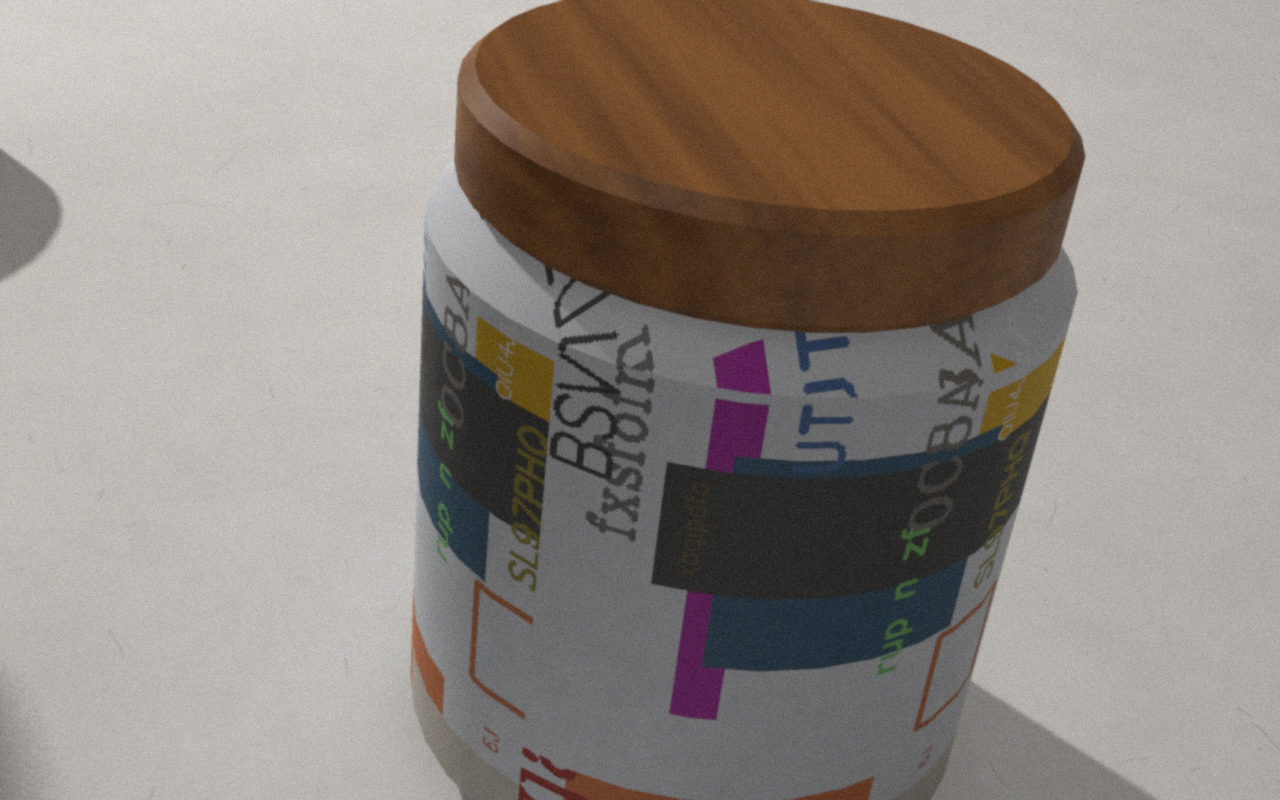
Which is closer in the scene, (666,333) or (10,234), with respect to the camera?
(666,333)

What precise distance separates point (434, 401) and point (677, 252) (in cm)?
4.8

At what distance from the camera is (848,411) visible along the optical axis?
173mm

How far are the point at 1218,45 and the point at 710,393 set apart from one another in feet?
1.586

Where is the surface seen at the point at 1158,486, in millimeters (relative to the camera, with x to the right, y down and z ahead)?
(106, 18, 321)

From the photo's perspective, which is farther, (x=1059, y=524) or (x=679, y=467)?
(x=1059, y=524)

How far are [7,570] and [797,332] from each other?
0.515 feet

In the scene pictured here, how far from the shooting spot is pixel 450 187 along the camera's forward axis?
0.660ft

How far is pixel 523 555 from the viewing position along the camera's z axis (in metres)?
0.194

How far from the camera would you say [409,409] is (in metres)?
0.318

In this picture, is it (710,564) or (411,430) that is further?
(411,430)

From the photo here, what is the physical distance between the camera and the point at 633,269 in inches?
6.73

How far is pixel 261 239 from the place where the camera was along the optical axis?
14.76 inches

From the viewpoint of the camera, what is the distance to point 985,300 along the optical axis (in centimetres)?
17.8

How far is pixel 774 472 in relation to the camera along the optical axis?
6.95 inches

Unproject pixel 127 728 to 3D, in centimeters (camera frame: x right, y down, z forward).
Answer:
(-7.7, 4.9, 23.5)

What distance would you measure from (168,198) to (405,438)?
4.77 inches
